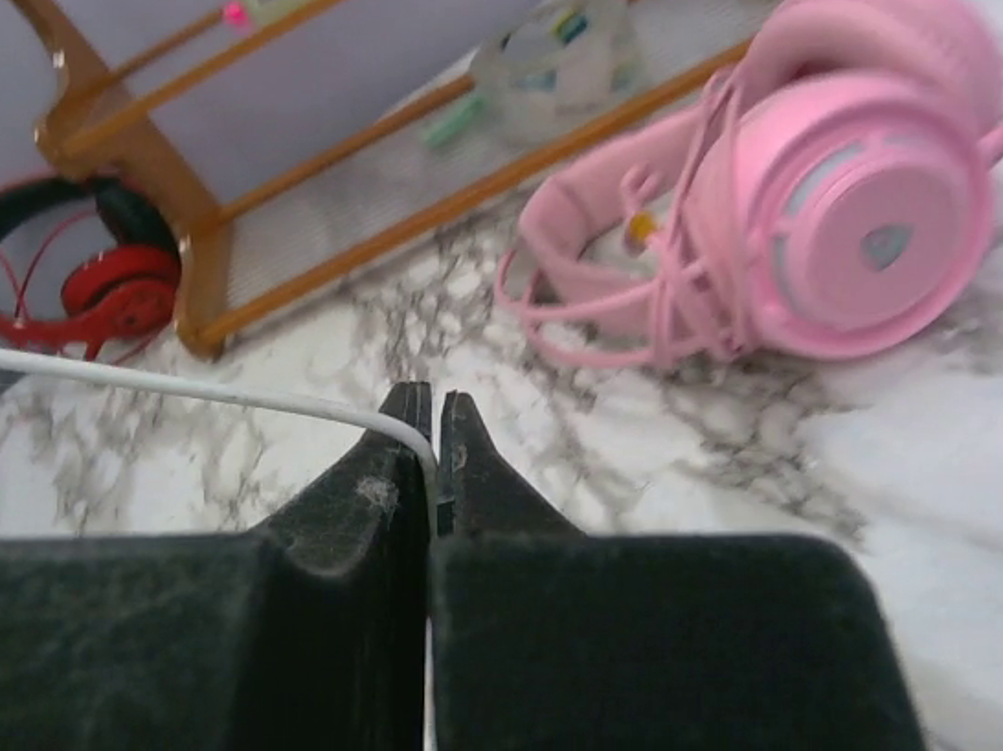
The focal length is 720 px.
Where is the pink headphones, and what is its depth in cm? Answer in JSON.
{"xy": [825, 171], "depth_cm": 23.4}
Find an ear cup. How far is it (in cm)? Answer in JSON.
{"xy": [891, 17], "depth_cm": 25.7}
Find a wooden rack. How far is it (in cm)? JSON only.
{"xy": [94, 131], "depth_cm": 42.2}
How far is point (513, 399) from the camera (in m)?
0.349
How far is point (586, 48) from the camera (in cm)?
44.1
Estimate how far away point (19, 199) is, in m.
0.595
